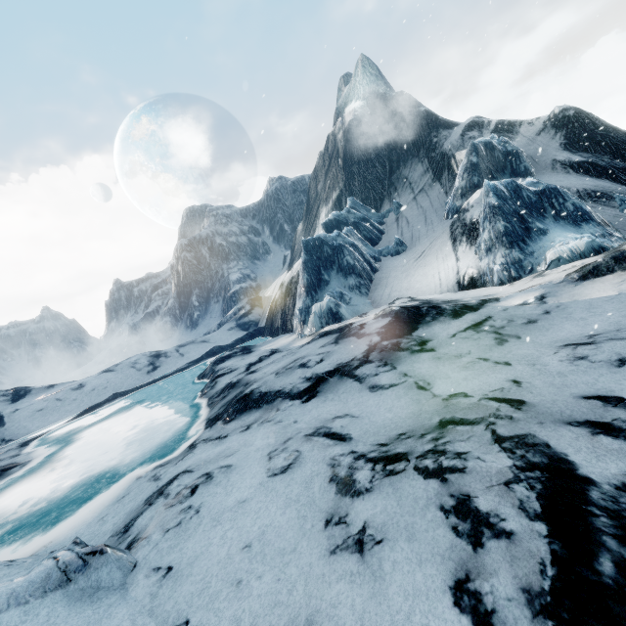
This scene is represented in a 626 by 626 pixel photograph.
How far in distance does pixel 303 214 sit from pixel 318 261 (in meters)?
25.2

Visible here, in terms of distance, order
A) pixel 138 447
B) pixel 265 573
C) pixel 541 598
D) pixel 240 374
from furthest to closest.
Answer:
1. pixel 240 374
2. pixel 138 447
3. pixel 265 573
4. pixel 541 598

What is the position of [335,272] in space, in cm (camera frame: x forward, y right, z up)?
(2633, 193, 341)

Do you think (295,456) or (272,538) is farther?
(295,456)

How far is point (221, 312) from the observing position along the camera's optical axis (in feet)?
194

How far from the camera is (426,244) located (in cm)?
2548

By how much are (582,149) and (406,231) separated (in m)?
14.6

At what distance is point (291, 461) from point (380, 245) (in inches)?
1101

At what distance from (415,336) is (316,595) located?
9062 mm

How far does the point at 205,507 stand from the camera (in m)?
6.16

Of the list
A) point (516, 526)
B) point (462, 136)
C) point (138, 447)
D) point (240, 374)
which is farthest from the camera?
point (462, 136)

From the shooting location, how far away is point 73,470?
45.1ft

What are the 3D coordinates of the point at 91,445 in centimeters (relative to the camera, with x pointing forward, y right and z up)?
(1680, -1189, -711)

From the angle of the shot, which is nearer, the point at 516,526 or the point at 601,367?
the point at 516,526

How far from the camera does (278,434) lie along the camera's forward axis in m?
8.37

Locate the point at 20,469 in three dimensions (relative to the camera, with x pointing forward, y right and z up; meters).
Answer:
(16.08, -15.05, -8.01)

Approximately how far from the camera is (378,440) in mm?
6242

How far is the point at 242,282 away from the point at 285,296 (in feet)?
99.0

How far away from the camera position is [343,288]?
24.9 metres

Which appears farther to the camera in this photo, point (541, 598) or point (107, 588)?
point (107, 588)

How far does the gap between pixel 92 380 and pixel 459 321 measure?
37.3 metres

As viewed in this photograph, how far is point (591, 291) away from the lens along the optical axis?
10.5 m

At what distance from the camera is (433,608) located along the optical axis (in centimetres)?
296
